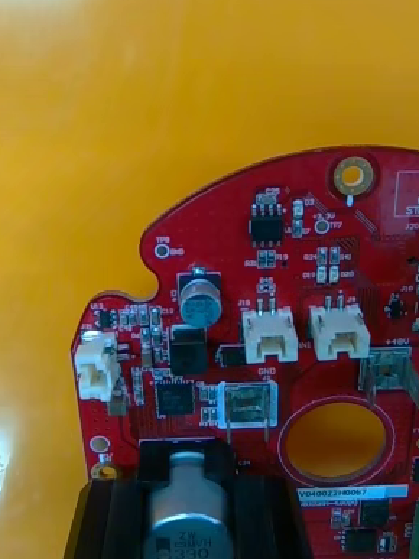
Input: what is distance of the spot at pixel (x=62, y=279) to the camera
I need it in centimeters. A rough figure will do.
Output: 12
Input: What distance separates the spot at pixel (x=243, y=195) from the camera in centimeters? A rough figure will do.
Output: 10
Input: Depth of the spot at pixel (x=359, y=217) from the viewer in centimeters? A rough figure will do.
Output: 10
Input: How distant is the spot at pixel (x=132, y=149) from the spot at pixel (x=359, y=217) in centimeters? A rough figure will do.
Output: 4
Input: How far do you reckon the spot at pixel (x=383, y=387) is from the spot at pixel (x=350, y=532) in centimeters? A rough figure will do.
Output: 4
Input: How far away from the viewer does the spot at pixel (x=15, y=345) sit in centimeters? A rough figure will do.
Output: 12
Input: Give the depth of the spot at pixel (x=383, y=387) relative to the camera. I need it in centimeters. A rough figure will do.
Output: 11
